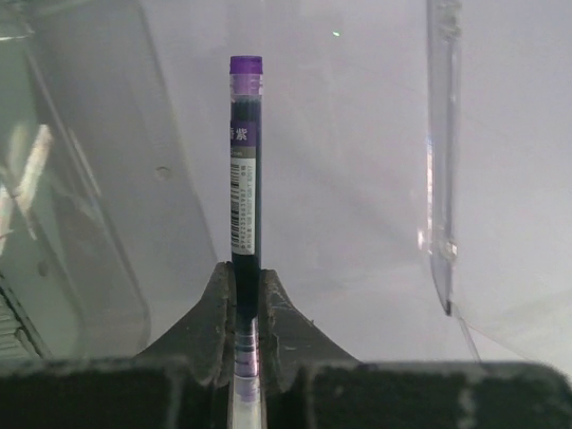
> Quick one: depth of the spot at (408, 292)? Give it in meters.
0.394 meters.
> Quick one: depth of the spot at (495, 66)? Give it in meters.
0.379 meters.
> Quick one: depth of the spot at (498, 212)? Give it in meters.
0.416 meters.
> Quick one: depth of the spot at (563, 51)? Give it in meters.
0.383 meters.
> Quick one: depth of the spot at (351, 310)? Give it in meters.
0.380 meters.
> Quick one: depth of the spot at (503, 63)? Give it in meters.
0.380 meters.
